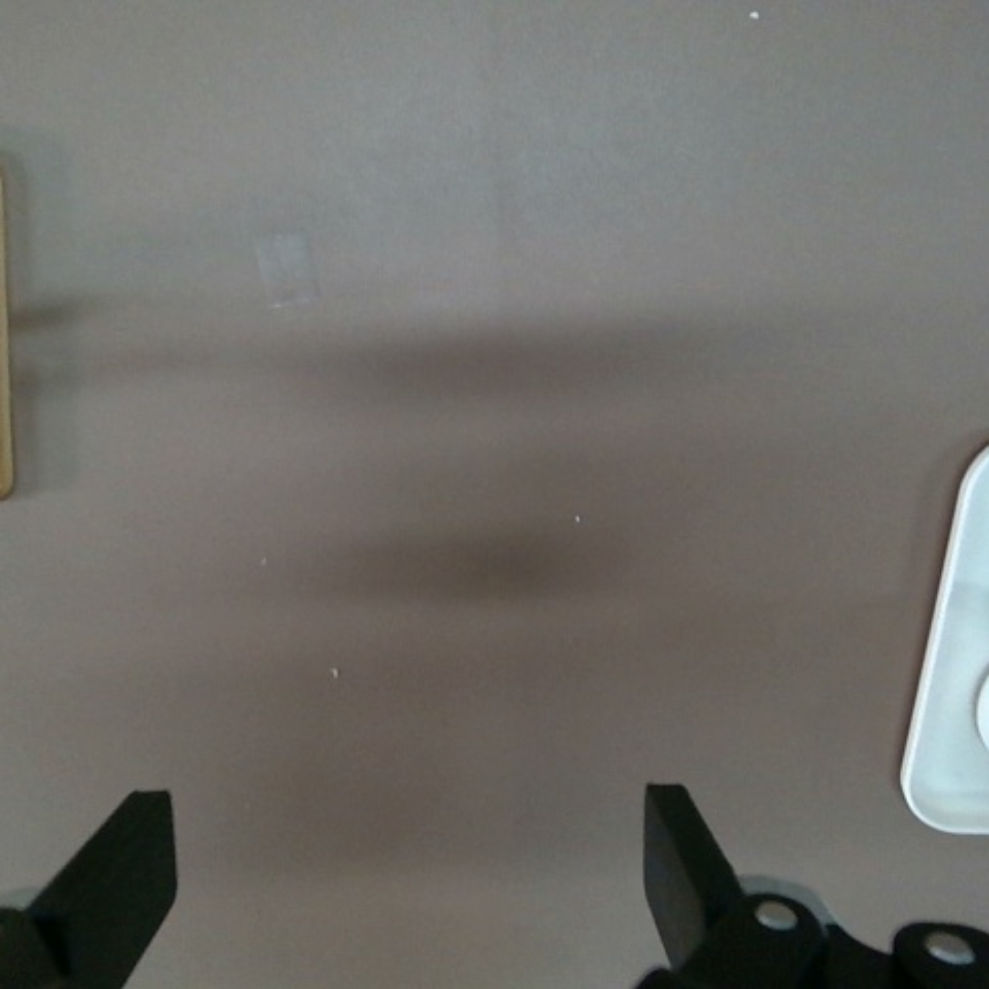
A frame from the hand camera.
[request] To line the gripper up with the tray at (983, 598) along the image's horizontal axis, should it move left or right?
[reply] right
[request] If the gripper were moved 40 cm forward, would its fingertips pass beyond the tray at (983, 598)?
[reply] yes
